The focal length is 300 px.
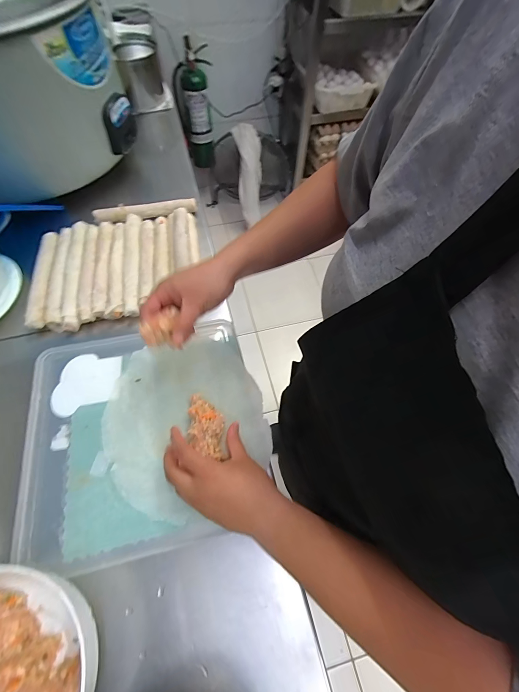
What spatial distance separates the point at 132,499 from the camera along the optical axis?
14.67 inches

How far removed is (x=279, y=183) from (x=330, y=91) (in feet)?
1.655

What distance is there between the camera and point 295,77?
5.315ft

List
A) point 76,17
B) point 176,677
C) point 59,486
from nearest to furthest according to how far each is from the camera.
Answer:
point 176,677 < point 59,486 < point 76,17

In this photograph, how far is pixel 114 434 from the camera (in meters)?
0.410

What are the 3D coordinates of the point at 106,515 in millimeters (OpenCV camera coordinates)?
(-183, 203, 363)

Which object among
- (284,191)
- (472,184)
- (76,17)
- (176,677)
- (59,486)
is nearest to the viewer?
(472,184)

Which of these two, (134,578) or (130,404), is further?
(130,404)

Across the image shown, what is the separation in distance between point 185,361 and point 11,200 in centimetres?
51.2

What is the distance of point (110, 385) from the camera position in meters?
0.442

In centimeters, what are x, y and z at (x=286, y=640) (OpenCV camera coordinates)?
(2.9, 30.9, 31.9)

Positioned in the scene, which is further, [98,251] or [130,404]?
[98,251]

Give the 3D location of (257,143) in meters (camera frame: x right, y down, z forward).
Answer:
(-0.012, -1.030, 1.547)

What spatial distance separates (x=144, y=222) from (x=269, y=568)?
1.957 feet

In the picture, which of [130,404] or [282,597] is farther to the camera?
[130,404]

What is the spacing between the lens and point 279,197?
75.38 inches

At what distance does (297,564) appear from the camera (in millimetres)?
275

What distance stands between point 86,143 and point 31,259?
247 mm

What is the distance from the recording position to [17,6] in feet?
1.364

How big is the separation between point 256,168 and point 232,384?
1.555 meters

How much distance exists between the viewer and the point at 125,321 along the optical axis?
0.515 m

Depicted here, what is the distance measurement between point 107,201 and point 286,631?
83.9cm

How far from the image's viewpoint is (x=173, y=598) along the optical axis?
32.8cm
